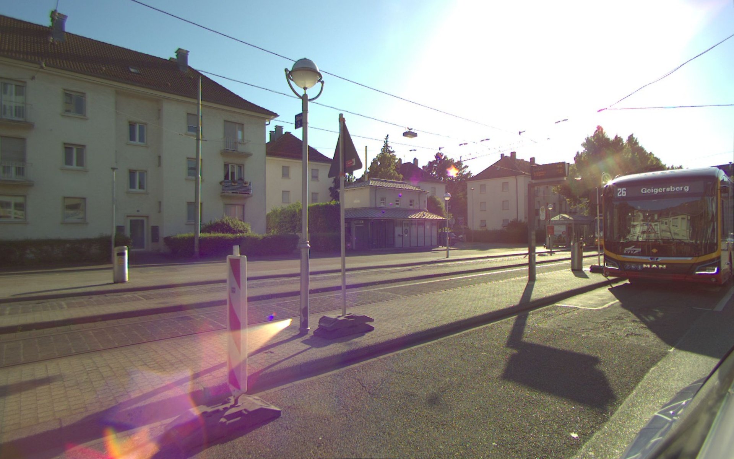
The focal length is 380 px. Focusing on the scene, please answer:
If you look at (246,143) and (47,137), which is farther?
(246,143)

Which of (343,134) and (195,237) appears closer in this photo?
(343,134)

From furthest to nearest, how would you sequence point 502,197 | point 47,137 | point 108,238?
point 502,197
point 47,137
point 108,238

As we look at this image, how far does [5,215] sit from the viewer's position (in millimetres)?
19583

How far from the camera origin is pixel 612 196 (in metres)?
10.8

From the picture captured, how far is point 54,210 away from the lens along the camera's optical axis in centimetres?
2065

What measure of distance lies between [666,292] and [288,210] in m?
27.7

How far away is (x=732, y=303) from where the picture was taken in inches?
313

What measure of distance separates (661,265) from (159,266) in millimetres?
18817

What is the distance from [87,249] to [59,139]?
711 cm

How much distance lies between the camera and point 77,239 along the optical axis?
18.0 metres

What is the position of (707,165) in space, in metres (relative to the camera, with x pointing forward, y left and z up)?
(9.89, -9.00, 1.49)

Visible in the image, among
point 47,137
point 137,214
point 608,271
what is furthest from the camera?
point 137,214

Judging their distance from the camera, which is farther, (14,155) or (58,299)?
(14,155)

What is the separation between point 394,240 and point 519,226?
26037 mm

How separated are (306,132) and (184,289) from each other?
7077mm

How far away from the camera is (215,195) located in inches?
1043

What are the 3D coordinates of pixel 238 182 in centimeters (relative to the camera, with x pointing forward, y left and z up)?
(2693, 876, 290)

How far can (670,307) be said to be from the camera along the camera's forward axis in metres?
7.60

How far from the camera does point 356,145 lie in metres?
5.18

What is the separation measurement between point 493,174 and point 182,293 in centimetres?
6032

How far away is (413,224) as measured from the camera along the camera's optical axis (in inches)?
1346

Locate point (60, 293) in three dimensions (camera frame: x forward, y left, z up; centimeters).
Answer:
(948, 753, -163)
